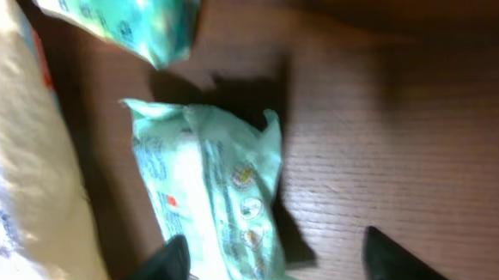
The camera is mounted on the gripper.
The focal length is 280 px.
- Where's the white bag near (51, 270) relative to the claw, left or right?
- left
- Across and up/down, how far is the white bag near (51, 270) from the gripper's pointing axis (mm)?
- 105 mm left, then 36 mm down
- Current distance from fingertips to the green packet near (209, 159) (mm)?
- 40 mm
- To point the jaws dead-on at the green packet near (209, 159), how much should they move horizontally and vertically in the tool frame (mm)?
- 22 mm left, then 26 mm up
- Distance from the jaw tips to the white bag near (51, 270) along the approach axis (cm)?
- 2.5 cm
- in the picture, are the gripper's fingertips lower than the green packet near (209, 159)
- yes
